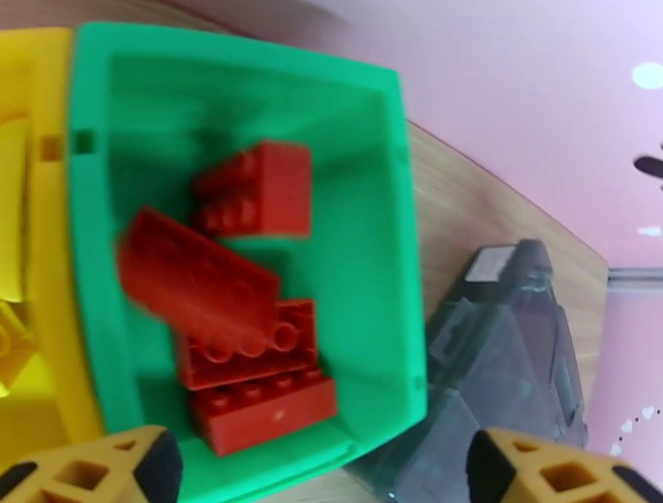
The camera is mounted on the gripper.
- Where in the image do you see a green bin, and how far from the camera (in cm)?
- x=237, y=81, 12.7 centimetres
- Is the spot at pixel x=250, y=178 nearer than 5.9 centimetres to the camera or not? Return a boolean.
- False
